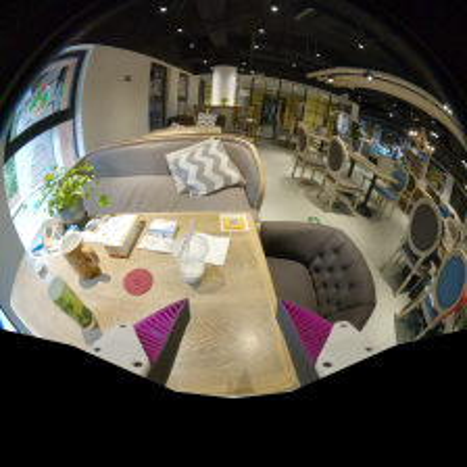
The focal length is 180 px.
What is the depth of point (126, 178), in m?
1.341
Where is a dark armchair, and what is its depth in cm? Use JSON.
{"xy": [317, 265], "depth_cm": 79.3}
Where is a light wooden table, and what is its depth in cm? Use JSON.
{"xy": [219, 324], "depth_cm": 37.2}
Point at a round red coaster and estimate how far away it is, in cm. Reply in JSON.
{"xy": [138, 280], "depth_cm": 43.3}
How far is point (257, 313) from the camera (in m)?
0.398
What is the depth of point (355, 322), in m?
0.430
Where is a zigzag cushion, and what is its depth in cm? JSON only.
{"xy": [203, 167], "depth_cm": 120.0}
